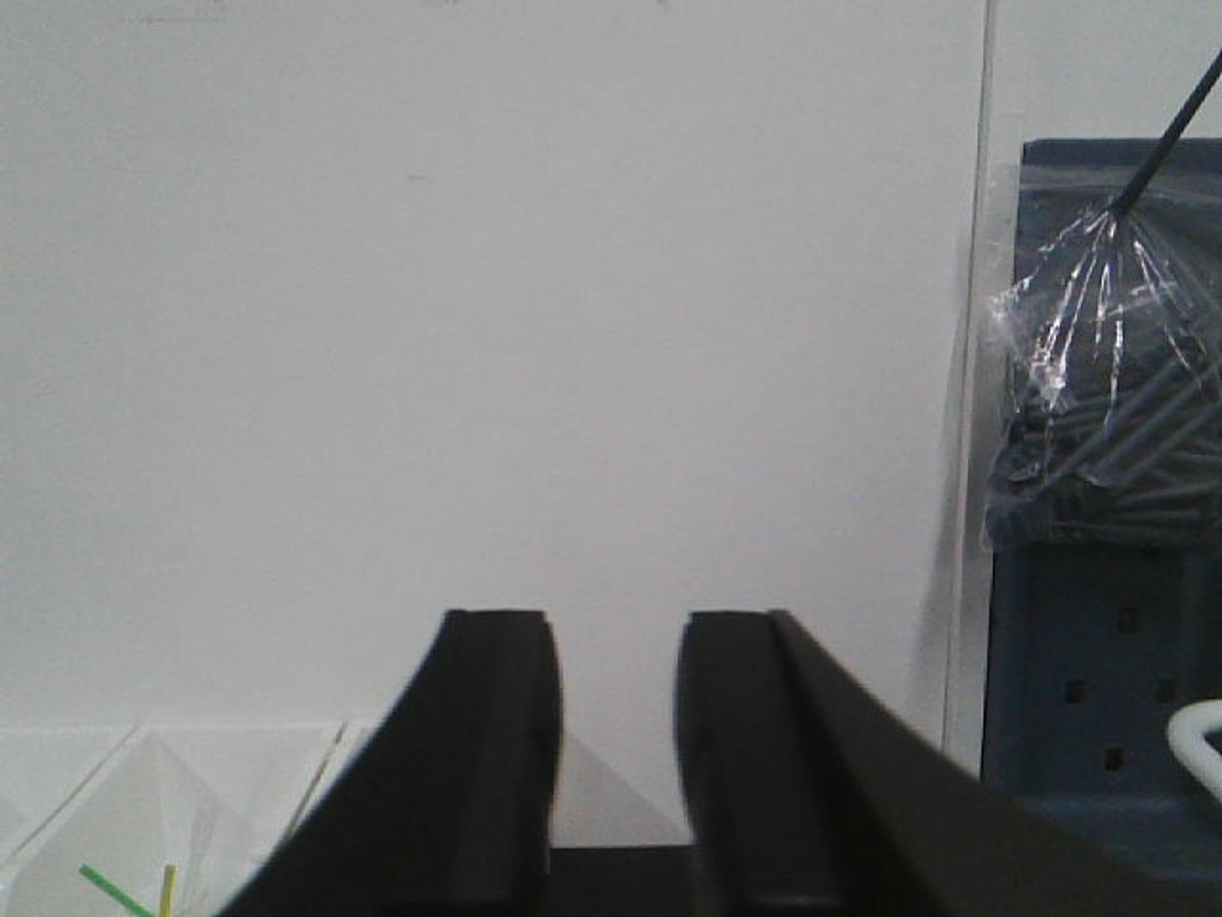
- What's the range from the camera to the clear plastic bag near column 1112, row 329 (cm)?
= 62.7
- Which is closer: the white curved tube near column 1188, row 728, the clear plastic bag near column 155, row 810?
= white curved tube
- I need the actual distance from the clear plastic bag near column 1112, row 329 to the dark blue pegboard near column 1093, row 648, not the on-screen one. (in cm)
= 24.3
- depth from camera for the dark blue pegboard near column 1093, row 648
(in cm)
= 70.3
